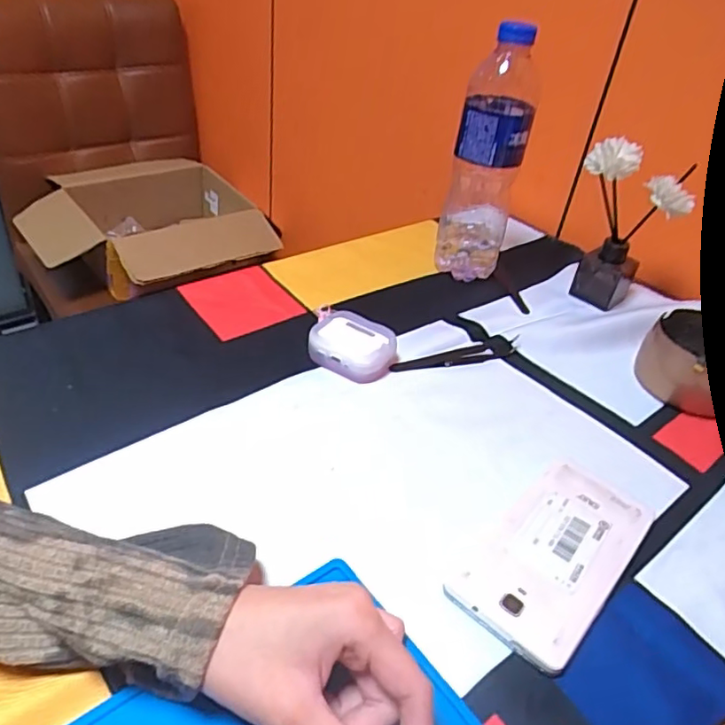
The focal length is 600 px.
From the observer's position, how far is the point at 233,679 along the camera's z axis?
9.49 inches

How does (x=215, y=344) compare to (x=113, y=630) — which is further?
(x=215, y=344)

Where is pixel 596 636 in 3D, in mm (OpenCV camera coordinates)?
(125, 147, 320)

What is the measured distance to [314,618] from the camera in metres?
0.249

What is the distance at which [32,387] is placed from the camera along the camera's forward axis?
425 millimetres

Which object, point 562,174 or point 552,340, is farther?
point 562,174

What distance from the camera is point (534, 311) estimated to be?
1.891 ft

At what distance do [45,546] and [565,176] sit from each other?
0.682m

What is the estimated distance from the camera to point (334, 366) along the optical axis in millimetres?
467

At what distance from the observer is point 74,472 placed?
0.370m

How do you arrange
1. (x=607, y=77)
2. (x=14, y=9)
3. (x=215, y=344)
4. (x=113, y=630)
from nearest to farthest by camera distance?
(x=113, y=630) < (x=215, y=344) < (x=607, y=77) < (x=14, y=9)

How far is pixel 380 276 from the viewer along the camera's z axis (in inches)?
24.60

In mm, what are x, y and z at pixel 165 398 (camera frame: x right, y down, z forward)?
(-140, 26, 427)

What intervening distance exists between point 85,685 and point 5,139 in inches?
47.12

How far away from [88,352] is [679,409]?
1.538 feet

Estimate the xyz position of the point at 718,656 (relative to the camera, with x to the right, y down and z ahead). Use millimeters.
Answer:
(189, 156, 318)

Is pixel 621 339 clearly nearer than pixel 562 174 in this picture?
Yes

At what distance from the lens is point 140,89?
3.920ft

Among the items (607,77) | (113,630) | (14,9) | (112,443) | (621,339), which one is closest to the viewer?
(113,630)

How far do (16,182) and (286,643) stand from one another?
1.193m

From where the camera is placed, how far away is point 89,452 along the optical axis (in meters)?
0.380

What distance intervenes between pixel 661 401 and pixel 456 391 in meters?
0.170

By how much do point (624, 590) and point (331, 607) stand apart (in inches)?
7.55
